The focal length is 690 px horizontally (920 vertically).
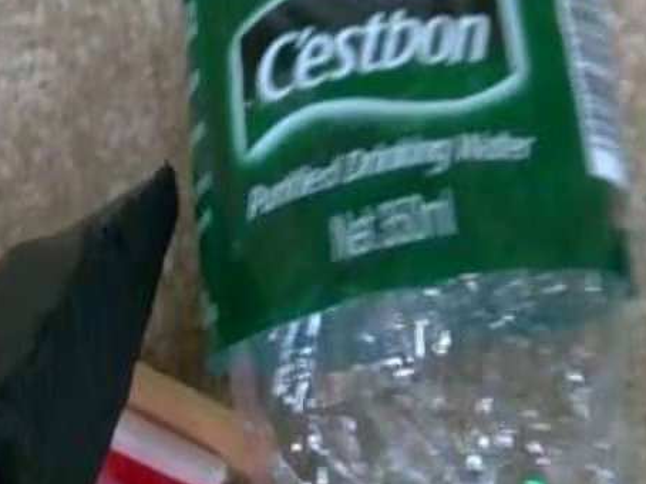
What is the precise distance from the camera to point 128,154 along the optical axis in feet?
0.472

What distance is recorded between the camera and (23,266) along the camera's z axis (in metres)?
0.097

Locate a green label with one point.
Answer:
(410, 162)

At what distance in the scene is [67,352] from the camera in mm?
92

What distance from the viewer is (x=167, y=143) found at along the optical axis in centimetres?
14.4

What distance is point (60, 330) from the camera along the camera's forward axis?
0.296 ft

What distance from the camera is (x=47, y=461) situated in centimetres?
8.7

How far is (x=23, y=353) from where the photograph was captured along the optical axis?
0.273 ft
